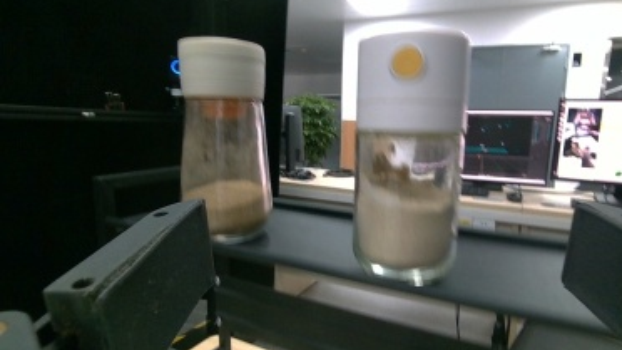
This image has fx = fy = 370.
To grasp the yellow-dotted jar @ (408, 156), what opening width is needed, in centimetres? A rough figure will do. approx. 6 centimetres
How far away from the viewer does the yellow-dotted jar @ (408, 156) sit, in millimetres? approx. 190 millimetres
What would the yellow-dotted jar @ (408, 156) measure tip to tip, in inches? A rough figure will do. approx. 5 inches
